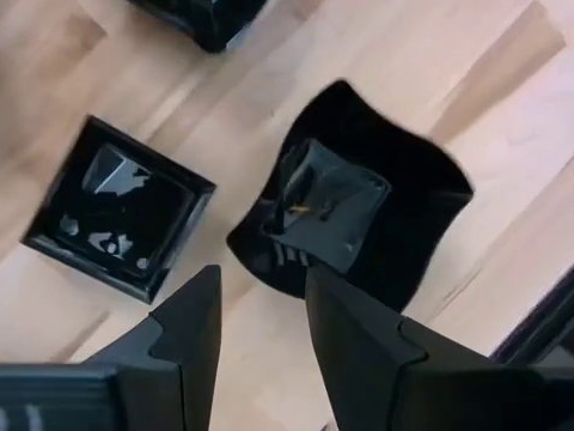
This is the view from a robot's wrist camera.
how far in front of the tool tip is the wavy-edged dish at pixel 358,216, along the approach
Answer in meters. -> 0.075 meters
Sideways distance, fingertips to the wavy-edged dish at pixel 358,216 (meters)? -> 0.047 meters to the right
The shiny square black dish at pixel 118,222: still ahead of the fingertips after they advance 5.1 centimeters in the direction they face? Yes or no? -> yes
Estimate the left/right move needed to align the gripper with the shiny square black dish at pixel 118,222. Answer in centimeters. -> 6.4 centimeters to the left
